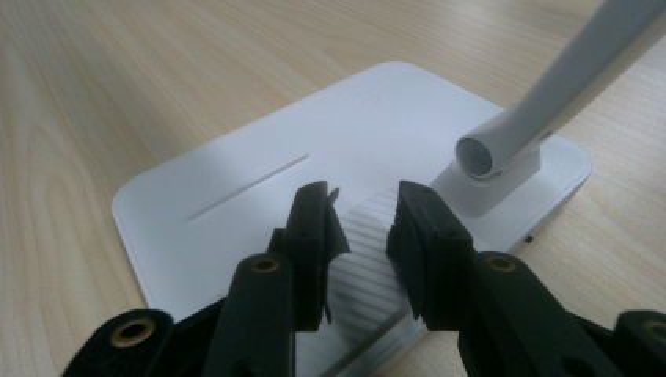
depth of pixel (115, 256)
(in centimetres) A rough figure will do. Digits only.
14

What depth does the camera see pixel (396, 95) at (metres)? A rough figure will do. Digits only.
0.18

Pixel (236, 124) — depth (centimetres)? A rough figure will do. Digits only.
19

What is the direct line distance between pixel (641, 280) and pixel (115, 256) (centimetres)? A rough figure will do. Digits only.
20

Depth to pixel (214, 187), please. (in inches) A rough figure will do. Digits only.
6

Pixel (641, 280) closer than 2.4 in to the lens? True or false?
false

